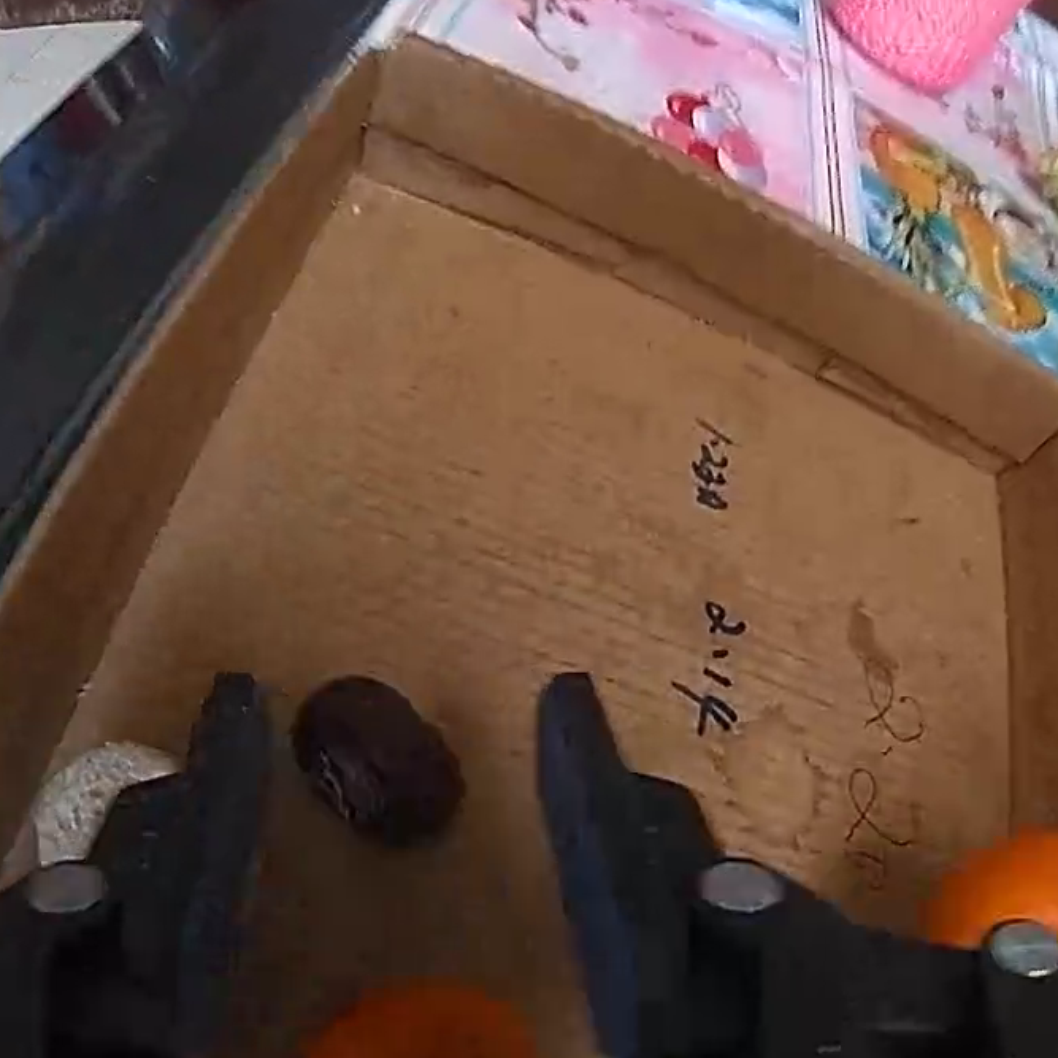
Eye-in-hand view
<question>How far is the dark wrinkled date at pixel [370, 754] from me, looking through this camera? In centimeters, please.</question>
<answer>It's 13.9 cm away.</answer>
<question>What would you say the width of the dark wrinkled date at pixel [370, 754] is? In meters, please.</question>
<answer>Looks like 0.020 m.</answer>
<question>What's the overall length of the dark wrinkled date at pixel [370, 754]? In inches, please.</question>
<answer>Roughly 1.1 in.</answer>
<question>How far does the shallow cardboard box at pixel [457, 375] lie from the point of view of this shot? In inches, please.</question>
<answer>It's roughly 7.9 in from the lens.</answer>
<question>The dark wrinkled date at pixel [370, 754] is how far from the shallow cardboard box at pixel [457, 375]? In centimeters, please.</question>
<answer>That's roughly 8.7 cm.</answer>
